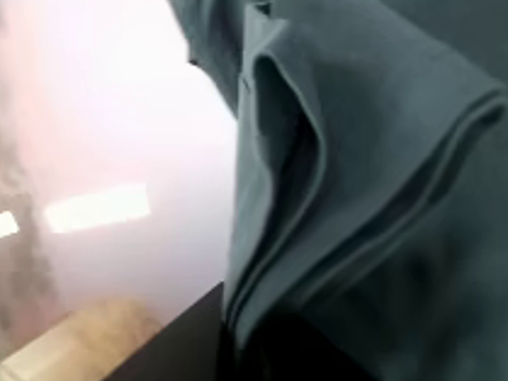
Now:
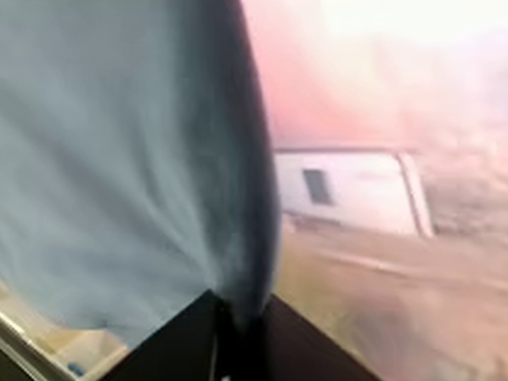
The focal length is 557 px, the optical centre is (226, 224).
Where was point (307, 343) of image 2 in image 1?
on the gripper
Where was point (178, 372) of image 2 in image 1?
on the gripper
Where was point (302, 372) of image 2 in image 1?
on the gripper
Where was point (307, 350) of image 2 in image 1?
on the gripper
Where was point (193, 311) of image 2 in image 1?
on the gripper
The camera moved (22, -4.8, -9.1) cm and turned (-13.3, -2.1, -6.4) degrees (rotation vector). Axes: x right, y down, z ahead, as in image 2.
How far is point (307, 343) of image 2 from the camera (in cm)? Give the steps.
In image 1: it moves with the camera, so can't triangulate
Depth ≈ 12.2 cm
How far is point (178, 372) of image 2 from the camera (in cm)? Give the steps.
In image 1: it moves with the camera, so can't triangulate
Depth ≈ 10.5 cm
